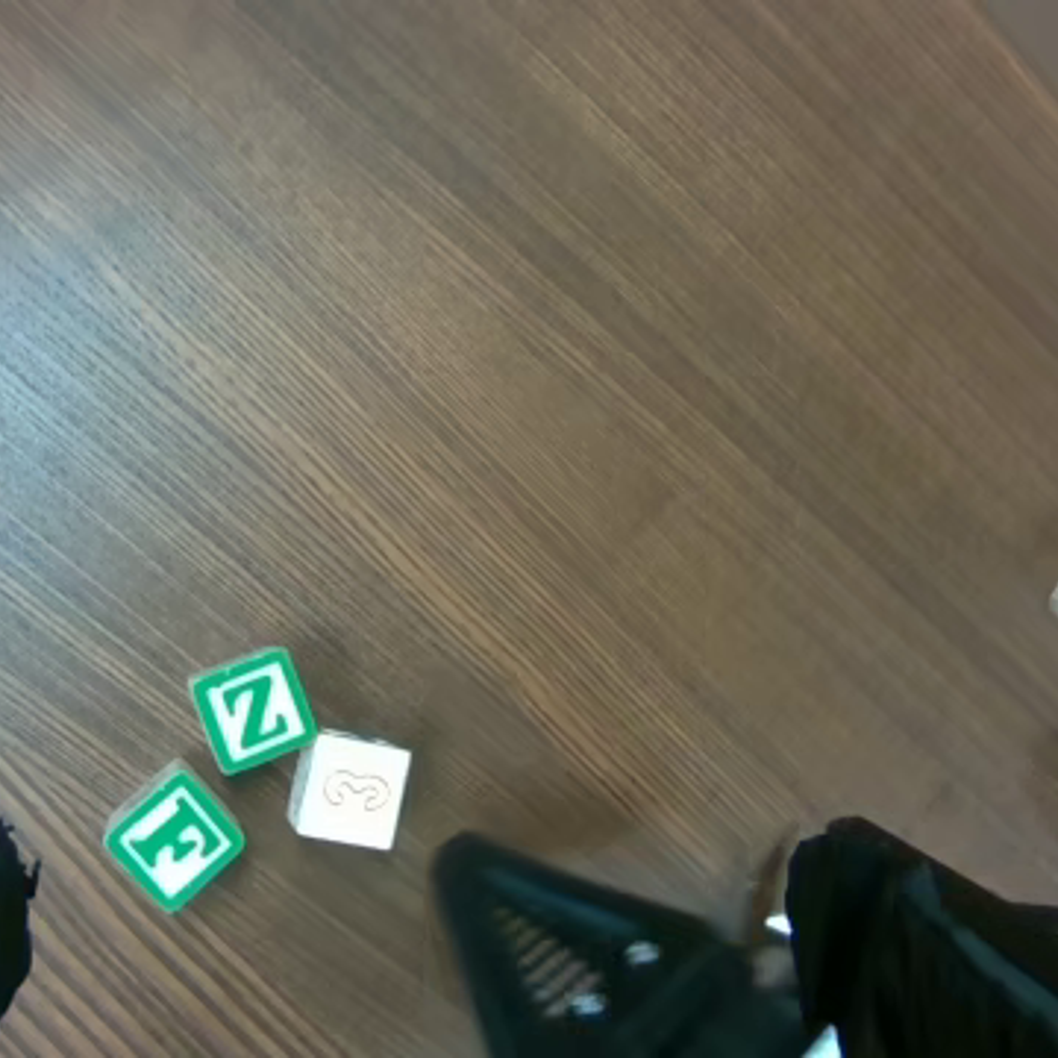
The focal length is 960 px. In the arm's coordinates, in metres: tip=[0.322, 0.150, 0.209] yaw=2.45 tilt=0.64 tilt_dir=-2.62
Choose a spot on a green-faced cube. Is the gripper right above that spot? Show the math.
Green-faced cube: pixel (251, 695)
Where the gripper would land: (252, 730)
Offset right in the image ≈ 0.000 m
Offset up in the image ≈ 0.010 m
Image right, in the arm's axes = (cos(yaw), sin(yaw)) = (cos(2.45), sin(2.45)) = (-0.770, 0.638)
Image up, in the arm's axes = (-sin(yaw), cos(yaw)) = (-0.638, -0.770)
Move = offset right × image right + offset up × image up = 0.000 × (-0.770, 0.638) + 0.010 × (-0.638, -0.770) = (-0.006, -0.008) m
Target = tip + move = (0.322, 0.150) + (-0.006, -0.008) = (0.316, 0.142) m
Distance to move = √((-0.006)² + (-0.008)²) = 0.010 m
Lined up (within 0.02 m)? 0.010 < 0.02, so yes
